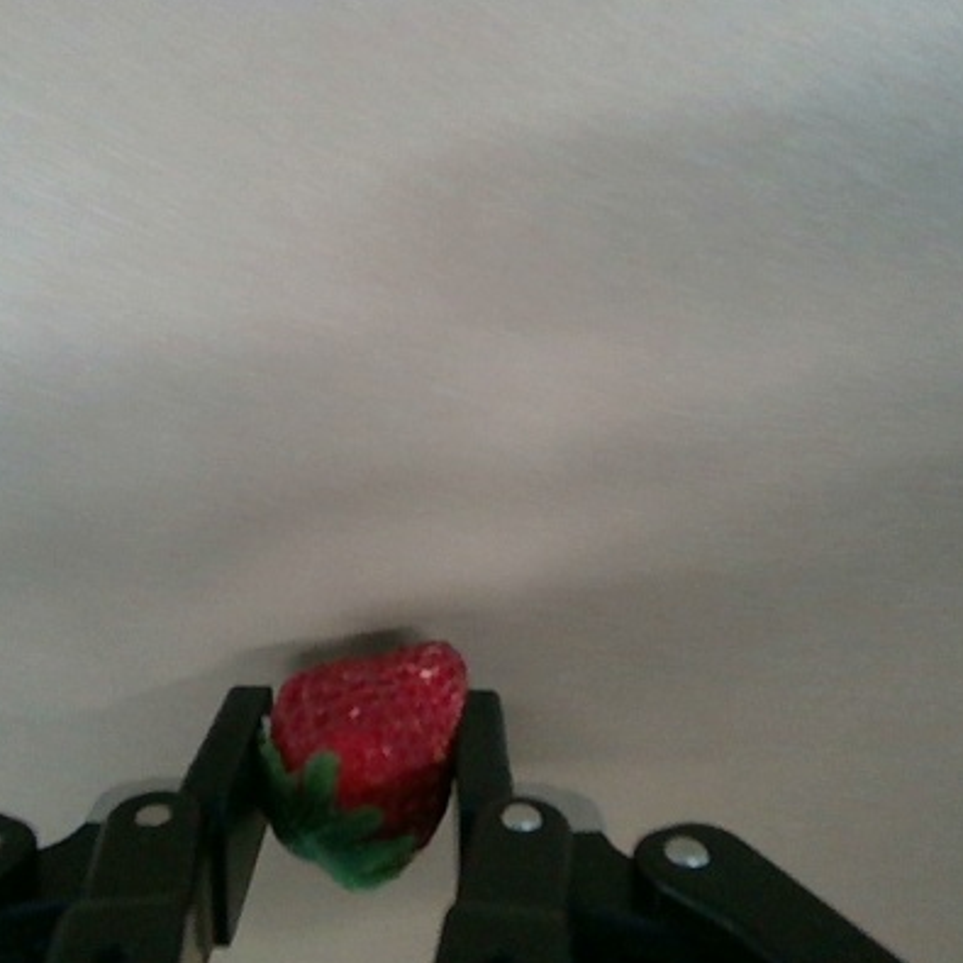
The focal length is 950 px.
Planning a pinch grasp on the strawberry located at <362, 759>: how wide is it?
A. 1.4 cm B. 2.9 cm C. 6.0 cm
B. 2.9 cm
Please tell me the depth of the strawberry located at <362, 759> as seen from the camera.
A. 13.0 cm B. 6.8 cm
A. 13.0 cm
